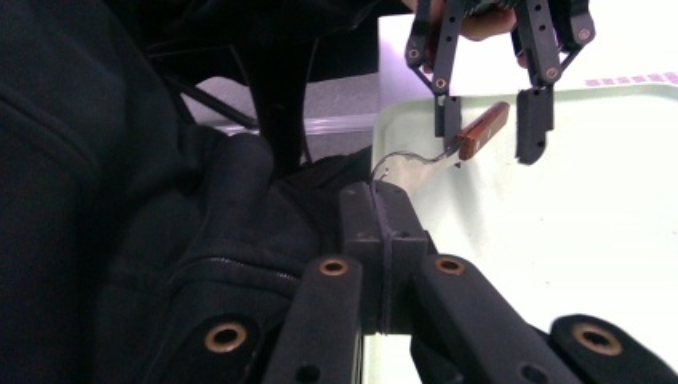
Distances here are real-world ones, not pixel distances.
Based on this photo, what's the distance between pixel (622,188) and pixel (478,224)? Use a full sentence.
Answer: Pixel (622,188) and pixel (478,224) are 105 millimetres apart.
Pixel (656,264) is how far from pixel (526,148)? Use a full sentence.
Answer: Pixel (656,264) lies at a distance from pixel (526,148) of about 113 millimetres.
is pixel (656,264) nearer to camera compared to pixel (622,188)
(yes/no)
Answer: yes
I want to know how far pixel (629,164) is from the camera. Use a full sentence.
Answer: In this image, the depth of pixel (629,164) is roughly 256 millimetres.
